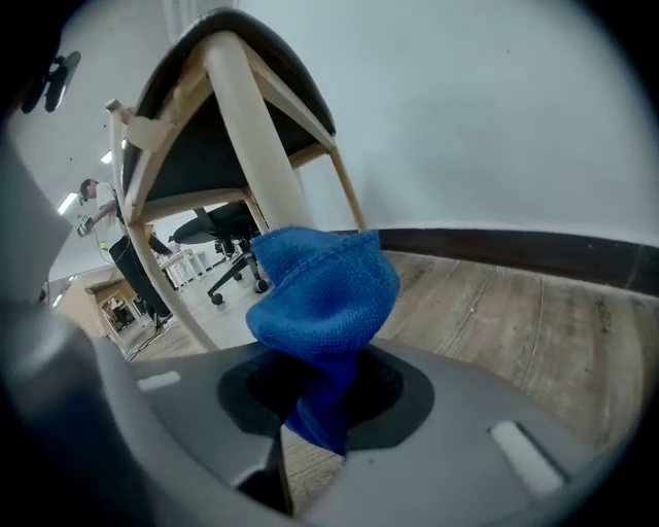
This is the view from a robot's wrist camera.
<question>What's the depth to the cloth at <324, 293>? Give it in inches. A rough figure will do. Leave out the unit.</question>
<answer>3</answer>
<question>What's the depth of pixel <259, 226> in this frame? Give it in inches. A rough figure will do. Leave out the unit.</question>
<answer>20</answer>
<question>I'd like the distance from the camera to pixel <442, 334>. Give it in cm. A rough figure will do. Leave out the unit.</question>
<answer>20</answer>
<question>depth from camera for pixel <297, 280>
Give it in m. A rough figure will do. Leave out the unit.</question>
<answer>0.07</answer>
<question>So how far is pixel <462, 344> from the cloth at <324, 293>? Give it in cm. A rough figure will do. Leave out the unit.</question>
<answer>24</answer>
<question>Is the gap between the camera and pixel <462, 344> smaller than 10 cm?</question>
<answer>no</answer>
